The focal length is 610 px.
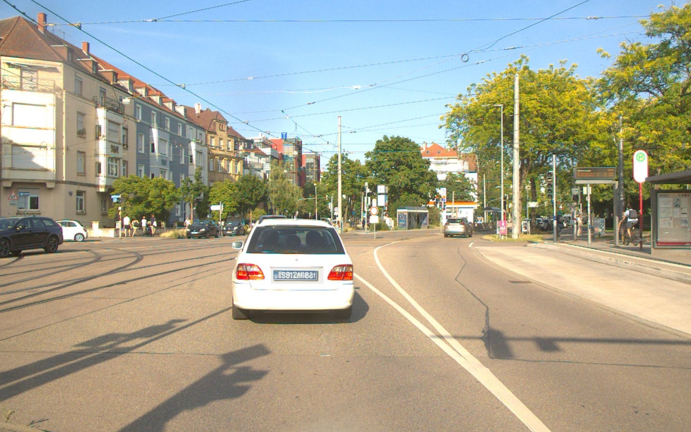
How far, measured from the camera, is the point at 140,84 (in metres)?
80.1

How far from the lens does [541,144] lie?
48.3m

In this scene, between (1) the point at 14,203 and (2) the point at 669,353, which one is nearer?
(2) the point at 669,353

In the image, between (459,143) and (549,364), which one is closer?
(549,364)

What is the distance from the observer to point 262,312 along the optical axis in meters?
7.82

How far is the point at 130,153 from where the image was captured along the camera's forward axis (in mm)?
65338

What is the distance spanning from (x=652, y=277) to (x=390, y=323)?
27.7ft

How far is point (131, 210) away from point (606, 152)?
41321 millimetres

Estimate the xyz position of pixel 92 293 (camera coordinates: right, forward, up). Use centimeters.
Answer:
(-503, 1218, -147)

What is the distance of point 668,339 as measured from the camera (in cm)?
780

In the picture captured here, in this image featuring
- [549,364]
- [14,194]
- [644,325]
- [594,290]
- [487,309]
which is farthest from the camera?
[14,194]

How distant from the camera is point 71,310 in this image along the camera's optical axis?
1002cm

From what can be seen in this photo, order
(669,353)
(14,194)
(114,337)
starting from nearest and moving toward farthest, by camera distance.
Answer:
(669,353) < (114,337) < (14,194)

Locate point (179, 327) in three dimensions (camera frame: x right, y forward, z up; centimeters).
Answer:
(-230, 850, -148)

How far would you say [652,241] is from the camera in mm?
19984

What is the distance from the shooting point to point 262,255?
790 cm

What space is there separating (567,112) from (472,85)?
9344 mm

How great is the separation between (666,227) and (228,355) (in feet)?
58.1

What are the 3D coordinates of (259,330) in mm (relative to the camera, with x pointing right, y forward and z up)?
(-1164, 8283, -1485)

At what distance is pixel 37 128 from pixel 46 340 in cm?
4947

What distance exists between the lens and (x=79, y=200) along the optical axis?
5544 cm

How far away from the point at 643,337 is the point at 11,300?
1061cm

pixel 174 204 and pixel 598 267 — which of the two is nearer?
pixel 598 267
